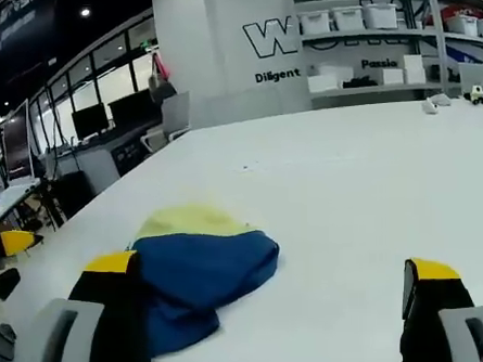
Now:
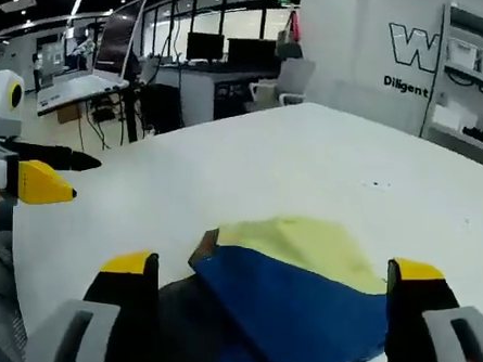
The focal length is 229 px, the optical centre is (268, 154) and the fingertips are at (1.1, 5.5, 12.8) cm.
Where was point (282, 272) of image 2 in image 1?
[158, 242]
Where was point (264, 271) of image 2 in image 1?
[147, 246]
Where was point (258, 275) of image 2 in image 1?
[145, 250]
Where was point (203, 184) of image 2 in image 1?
[118, 223]
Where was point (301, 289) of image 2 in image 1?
[173, 247]
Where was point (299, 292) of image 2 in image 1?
[171, 249]
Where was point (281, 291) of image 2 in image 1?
[159, 253]
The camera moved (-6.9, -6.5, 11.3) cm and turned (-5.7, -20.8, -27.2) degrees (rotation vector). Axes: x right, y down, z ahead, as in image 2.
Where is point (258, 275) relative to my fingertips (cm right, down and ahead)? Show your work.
Same point in image 1: (145, 250)
Lens distortion: too large to triangulate
Depth by eye ≈ 15.9 cm
Right of the camera ≈ -0.7 cm
Down from the camera ≈ 9.4 cm
Offset = (right, down, depth) - fingertips = (-0.7, 9.4, 15.9) - (1.1, 5.5, 12.8) = (-1.8, 3.9, 3.1) cm
Would closing now pinch that exact spot? no
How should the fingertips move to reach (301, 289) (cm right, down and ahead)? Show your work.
Same point in image 1: (173, 247)
Lens distortion: too large to triangulate
Depth by eye ≈ 15.4 cm
Right of the camera ≈ 2.6 cm
Down from the camera ≈ 10.5 cm
Offset = (right, down, depth) - fingertips = (2.6, 10.5, 15.4) - (1.1, 5.5, 12.8) = (1.5, 5.0, 2.6) cm
Would closing now pinch that exact spot? no
